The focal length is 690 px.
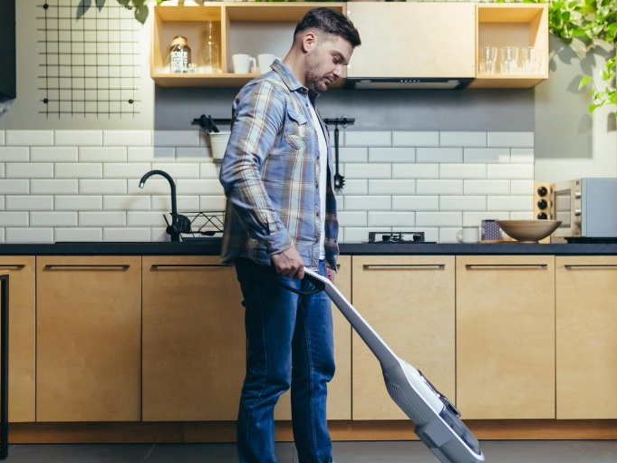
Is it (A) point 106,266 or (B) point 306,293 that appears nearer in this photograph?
(B) point 306,293

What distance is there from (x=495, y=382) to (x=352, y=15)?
69.0 inches

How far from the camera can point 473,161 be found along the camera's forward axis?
345cm

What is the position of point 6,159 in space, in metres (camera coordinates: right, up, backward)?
(-1.51, 0.36, -3.50)

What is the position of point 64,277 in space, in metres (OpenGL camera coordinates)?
(-1.00, -0.19, -2.85)

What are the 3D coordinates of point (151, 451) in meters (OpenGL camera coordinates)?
(-0.63, -0.88, -2.77)

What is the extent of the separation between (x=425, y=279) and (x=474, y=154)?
36.8 inches

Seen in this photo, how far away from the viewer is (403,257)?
283cm

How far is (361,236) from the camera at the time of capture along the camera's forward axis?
136 inches

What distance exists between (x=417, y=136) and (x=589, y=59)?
96cm

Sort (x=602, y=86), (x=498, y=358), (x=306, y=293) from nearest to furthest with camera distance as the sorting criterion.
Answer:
(x=306, y=293)
(x=498, y=358)
(x=602, y=86)

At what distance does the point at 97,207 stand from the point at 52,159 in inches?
12.9

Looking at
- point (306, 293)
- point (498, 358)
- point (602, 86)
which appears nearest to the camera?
point (306, 293)

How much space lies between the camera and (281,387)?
207cm

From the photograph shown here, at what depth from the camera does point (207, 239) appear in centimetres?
305

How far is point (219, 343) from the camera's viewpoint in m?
2.82

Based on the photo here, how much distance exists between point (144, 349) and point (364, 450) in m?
0.99

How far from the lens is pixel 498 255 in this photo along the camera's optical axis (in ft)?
9.24

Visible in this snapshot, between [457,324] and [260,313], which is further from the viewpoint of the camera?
[457,324]

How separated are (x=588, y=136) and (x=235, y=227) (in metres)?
2.19

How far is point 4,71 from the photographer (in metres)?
3.36

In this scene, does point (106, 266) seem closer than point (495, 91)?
Yes

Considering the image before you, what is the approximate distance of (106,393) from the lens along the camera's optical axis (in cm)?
283
